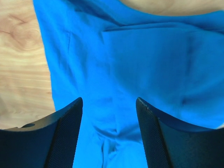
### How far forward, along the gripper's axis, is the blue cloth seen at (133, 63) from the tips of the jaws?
Estimated 1.6 in.

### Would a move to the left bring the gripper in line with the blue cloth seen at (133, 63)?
No

